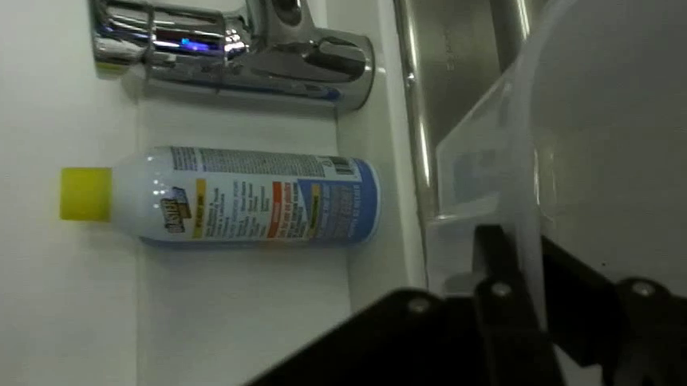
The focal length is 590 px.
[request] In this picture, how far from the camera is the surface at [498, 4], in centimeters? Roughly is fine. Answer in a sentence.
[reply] From where the picture was taken, the surface at [498, 4] is about 47 centimeters away.
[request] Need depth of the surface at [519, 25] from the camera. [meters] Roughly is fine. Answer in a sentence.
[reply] The distance from the camera to the surface at [519, 25] is 0.46 meters.
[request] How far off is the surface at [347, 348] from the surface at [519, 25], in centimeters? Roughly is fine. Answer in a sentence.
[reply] Going straight from the surface at [519, 25] to the surface at [347, 348] covers 41 centimeters.
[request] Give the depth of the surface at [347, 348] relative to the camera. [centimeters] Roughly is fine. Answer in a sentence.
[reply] Measured from the camera, the surface at [347, 348] is 11 centimeters away.
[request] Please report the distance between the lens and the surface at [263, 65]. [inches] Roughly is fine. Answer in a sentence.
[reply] The distance between the lens and the surface at [263, 65] is 17 inches.
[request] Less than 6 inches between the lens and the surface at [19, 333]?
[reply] no
